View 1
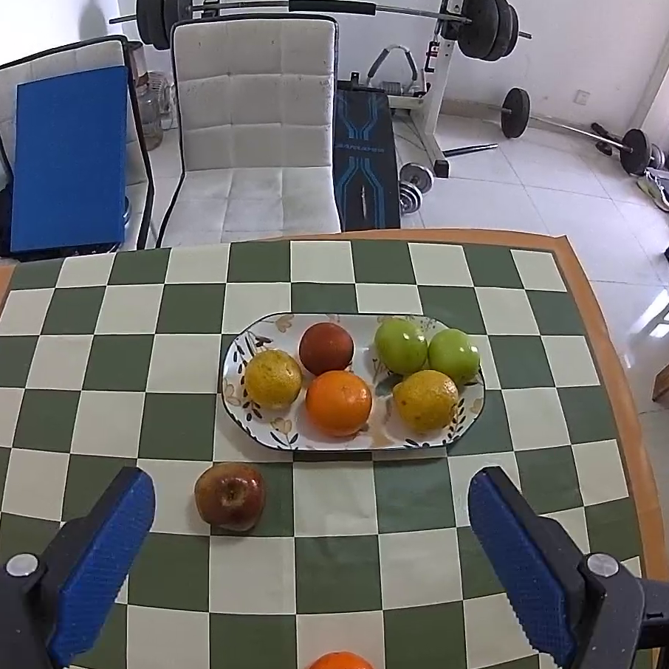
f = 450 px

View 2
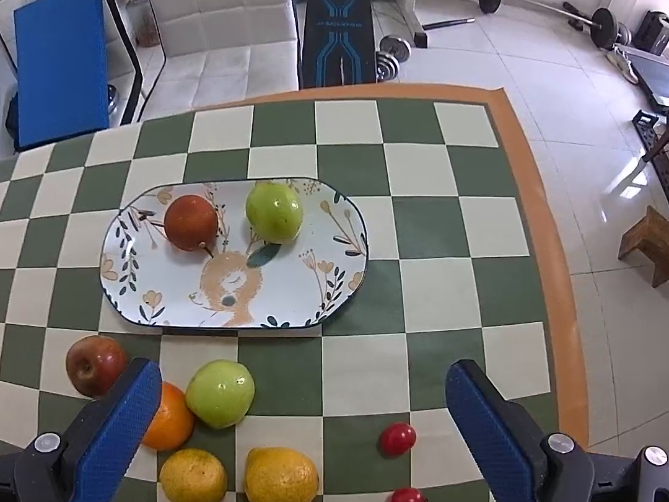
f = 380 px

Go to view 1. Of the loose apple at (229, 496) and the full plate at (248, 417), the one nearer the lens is the loose apple.
